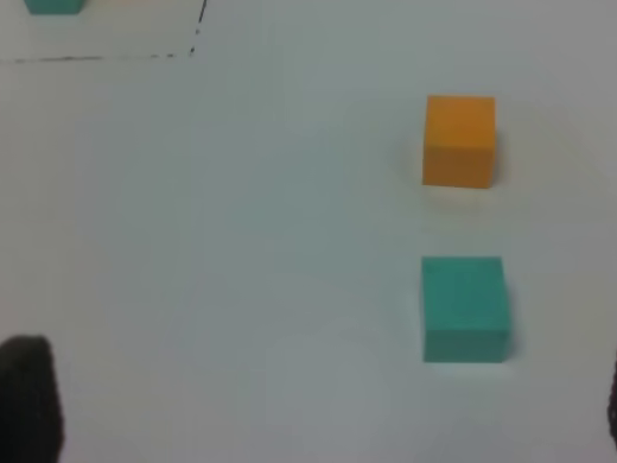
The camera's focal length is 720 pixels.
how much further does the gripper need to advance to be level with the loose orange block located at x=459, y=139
0.289 metres forward.
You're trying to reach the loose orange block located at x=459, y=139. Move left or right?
Right, that's it.
